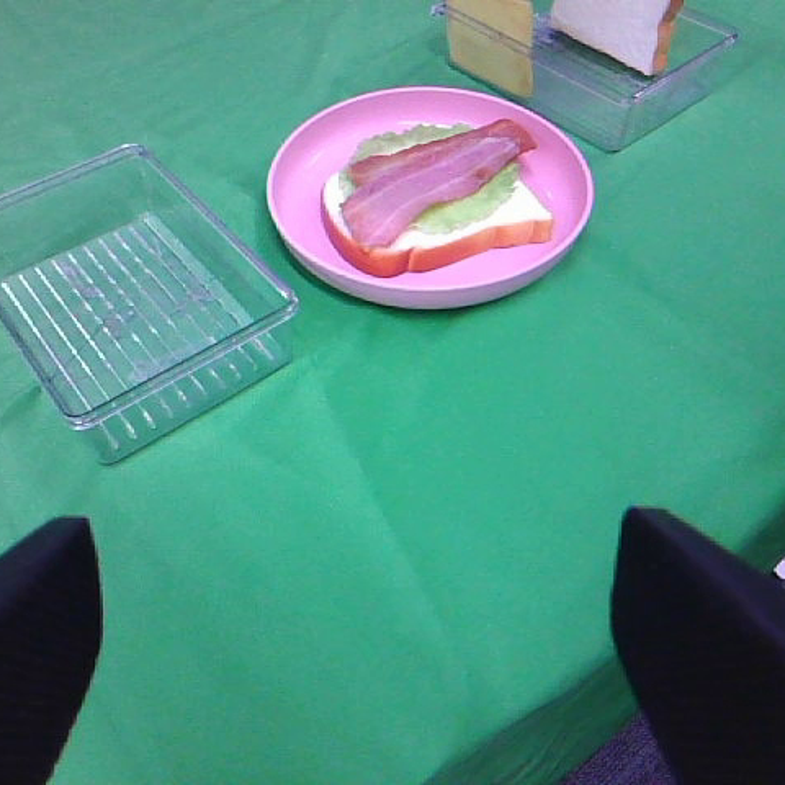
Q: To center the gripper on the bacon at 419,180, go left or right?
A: right
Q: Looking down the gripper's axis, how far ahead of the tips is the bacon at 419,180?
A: 430 mm
